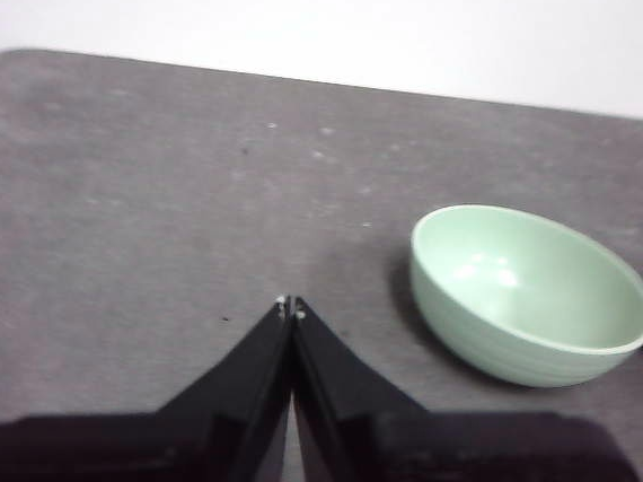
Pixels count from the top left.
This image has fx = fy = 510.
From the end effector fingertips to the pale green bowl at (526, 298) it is 28.1 cm.
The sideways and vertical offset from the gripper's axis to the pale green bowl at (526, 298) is 16.4 cm right and 11.1 cm down.
